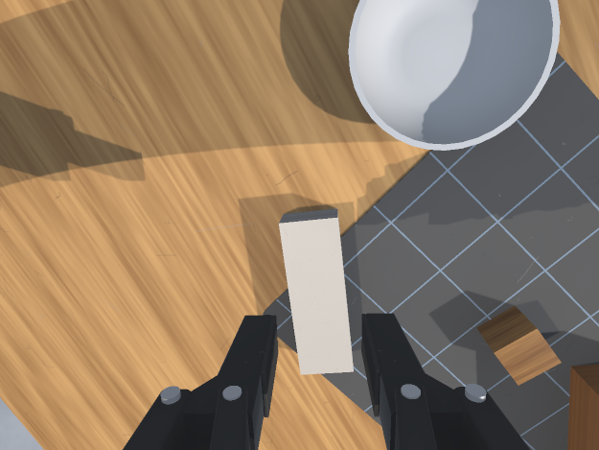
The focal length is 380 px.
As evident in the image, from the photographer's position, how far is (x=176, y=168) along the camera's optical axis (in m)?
0.23

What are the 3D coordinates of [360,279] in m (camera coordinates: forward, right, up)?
(0.240, 0.039, -0.034)

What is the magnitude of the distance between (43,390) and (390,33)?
13.35 inches

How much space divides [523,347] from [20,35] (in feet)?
1.10

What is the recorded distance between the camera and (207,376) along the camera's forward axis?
0.27 m

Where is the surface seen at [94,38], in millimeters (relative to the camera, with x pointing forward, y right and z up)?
(214, -115, 104)

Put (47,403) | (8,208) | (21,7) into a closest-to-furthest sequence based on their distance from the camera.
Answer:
(21,7)
(8,208)
(47,403)

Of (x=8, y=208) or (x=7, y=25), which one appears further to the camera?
(x=8, y=208)

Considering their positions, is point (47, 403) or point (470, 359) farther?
point (47, 403)

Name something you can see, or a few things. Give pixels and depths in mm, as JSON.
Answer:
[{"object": "cube", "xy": [518, 345], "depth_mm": 214}, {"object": "bowl", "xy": [451, 62], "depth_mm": 198}, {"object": "block", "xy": [317, 291], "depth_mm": 221}]

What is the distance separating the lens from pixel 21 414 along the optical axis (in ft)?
0.97

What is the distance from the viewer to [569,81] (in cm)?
19.9

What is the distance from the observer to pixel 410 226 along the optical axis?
22.8 centimetres

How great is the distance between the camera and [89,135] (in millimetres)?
230

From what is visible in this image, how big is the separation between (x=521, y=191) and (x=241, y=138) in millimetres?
164

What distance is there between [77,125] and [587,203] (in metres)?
0.30

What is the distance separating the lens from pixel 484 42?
194mm

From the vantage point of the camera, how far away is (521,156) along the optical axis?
0.694ft
